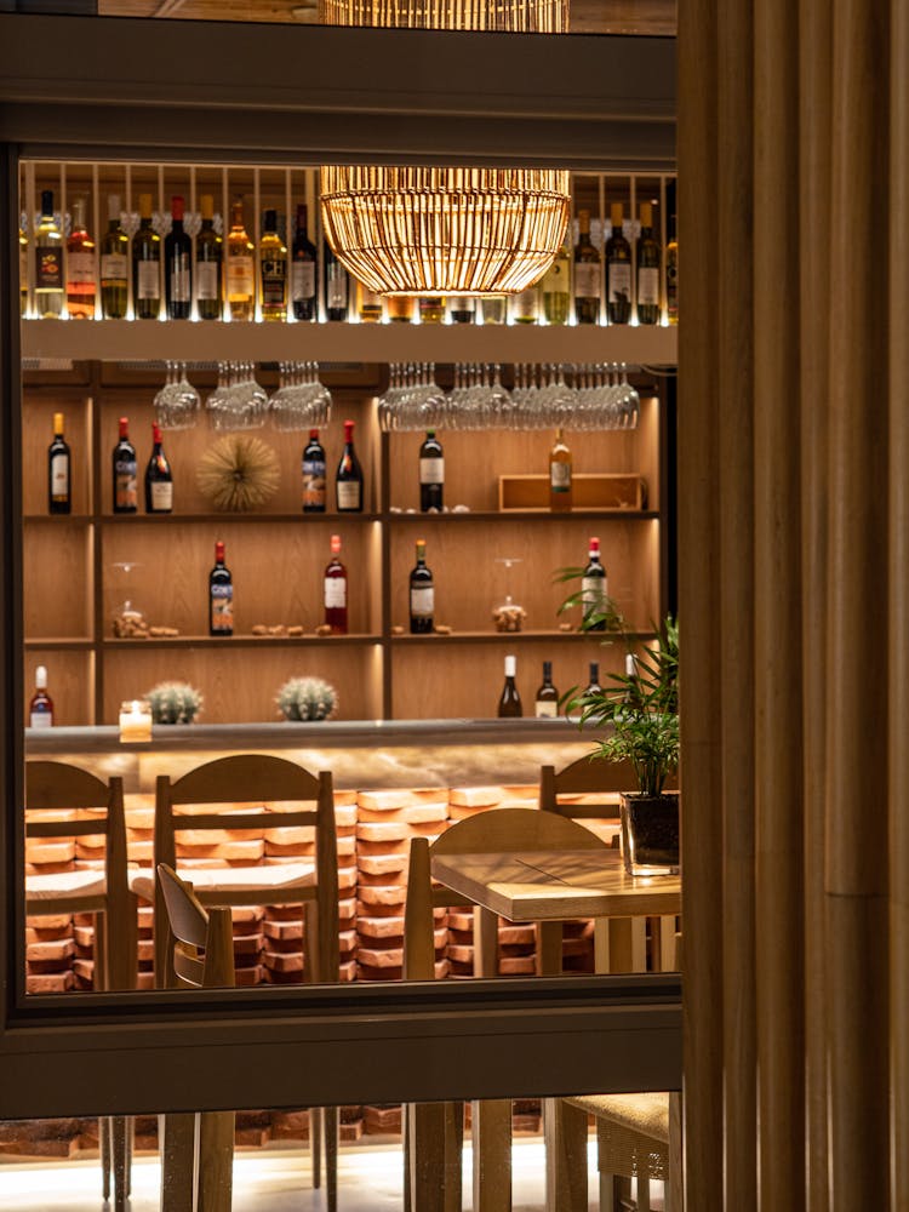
what is distance between the surface at (x=708, y=995) and the dark plant pot at (x=650, y=833)
Answer: 3.6 feet.
Tell me how far into the scene the dark plant pot sits, measured from the camera.
Answer: 15.2 feet.
please estimate depth for the surface at (x=708, y=995)
Answer: 11.7 feet.
Could you estimate how far the surface at (x=379, y=222) is from the camera?
Answer: 15.7 feet.
